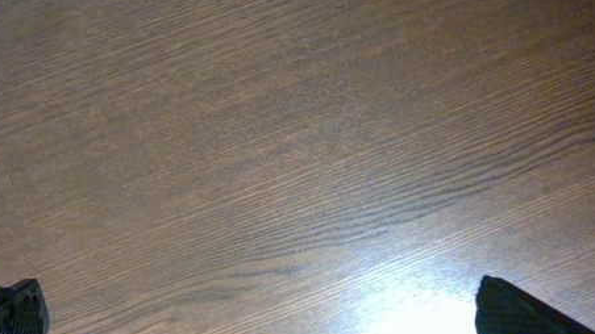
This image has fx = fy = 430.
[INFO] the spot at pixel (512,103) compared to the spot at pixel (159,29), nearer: The spot at pixel (159,29).
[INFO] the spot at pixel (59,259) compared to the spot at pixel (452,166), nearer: The spot at pixel (59,259).
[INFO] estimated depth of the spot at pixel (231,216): 12.5 inches.
